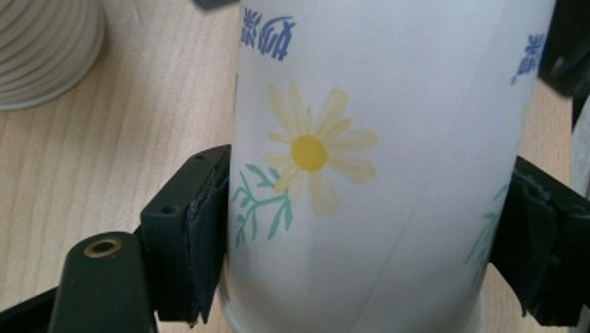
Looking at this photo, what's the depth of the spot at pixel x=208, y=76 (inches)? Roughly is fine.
It's 6 inches away.
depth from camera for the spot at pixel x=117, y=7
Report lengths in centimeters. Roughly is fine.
It's about 16 centimeters away.
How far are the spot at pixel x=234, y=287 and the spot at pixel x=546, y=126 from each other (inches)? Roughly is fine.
Straight line: 7 inches.
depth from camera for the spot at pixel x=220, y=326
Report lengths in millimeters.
The depth is 144 millimeters.
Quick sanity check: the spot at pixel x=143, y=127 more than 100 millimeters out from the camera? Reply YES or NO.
YES.
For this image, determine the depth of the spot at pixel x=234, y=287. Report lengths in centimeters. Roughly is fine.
It's about 7 centimeters away.
